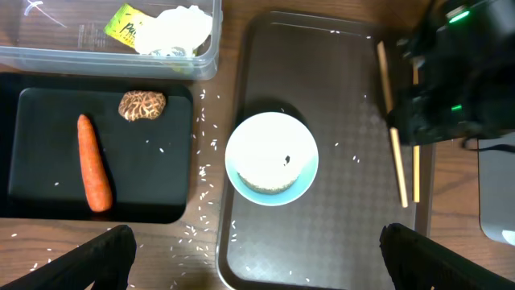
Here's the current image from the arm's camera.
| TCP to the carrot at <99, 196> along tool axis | 20.8 cm. |
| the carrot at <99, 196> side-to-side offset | Left by 21.2 cm. |
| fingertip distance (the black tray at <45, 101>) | 42.5 cm. |
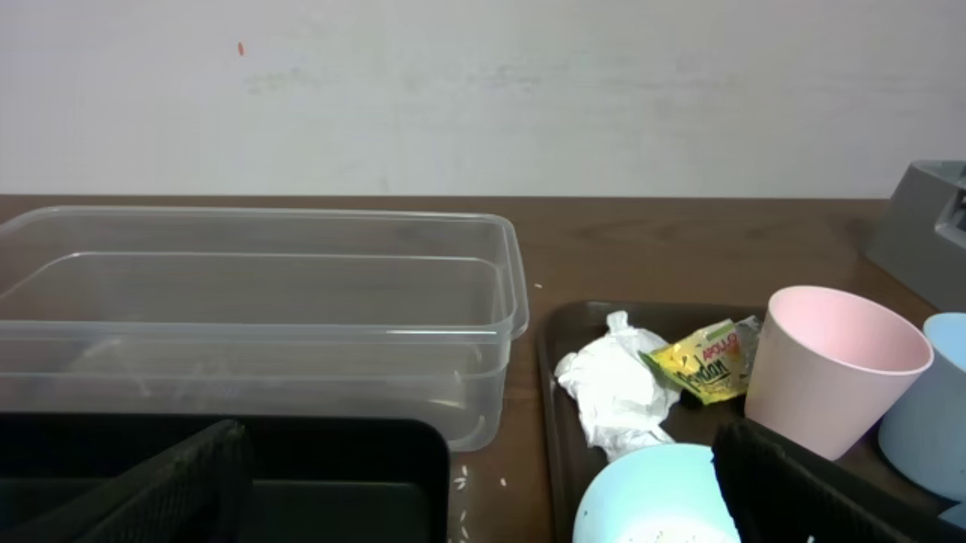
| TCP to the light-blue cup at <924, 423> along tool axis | 12.7 cm. |
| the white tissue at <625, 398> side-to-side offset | Right by 8.8 cm. |
